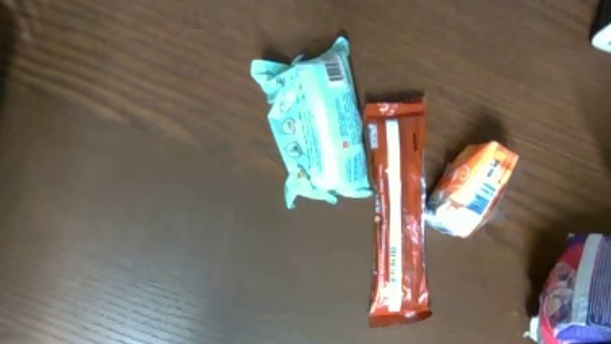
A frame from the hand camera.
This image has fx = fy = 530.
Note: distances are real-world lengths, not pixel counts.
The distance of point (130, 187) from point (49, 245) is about 8 cm.
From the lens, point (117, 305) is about 41 cm away.
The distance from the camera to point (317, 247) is 43 cm.
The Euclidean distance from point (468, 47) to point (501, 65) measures 3 cm.
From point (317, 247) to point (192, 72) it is 17 cm.
